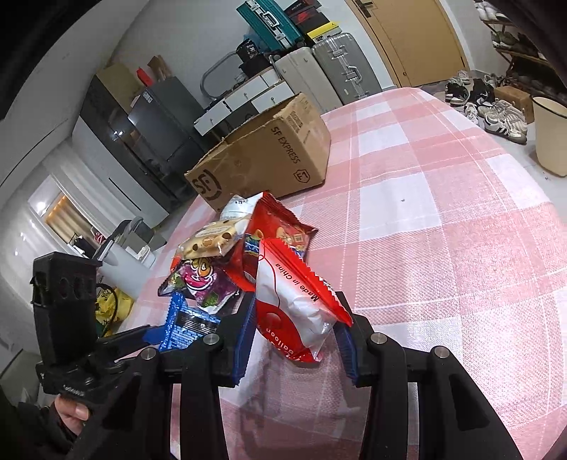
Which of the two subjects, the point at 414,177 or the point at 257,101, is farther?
the point at 257,101

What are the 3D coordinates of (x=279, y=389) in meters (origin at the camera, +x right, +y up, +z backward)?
(-0.010, -0.104, -0.133)

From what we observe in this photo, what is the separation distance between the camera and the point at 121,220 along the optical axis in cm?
273.7

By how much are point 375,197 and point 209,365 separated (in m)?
0.202

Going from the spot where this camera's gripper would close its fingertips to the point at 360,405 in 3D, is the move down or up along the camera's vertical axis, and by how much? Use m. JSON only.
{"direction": "down", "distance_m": 0.059}

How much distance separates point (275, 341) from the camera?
4.53 inches

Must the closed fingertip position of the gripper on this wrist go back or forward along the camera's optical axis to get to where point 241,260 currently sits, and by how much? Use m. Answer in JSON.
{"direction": "forward", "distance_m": 0.053}

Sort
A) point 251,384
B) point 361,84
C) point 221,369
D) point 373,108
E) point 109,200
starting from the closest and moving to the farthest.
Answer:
point 221,369, point 251,384, point 373,108, point 361,84, point 109,200

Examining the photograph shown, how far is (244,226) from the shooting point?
19.3 centimetres

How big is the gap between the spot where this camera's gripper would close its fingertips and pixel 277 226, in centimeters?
6.1

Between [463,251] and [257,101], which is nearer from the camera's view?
[463,251]

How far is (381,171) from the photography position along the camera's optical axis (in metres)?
0.227

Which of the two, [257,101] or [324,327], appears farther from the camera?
[257,101]

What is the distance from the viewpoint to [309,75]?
1.320m

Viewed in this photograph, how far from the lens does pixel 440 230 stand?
0.468 feet

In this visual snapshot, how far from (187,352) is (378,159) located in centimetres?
27.3

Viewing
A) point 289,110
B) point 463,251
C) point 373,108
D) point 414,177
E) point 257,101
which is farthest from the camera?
point 257,101

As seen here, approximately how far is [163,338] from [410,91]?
0.598 meters

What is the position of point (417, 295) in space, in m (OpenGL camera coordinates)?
(0.083, -0.034, -0.125)

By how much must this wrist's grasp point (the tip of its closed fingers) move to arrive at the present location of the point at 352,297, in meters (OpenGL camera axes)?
(0.043, -0.002, -0.025)

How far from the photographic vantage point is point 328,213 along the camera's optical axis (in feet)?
0.753

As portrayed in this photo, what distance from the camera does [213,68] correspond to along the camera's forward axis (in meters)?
1.623

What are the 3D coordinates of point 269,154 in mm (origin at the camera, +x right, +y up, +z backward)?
(-28, 110, -248)

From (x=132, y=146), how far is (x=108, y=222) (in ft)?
4.448

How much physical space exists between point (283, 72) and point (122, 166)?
8.468 feet

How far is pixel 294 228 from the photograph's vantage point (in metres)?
0.180

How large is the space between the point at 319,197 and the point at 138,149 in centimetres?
296.7
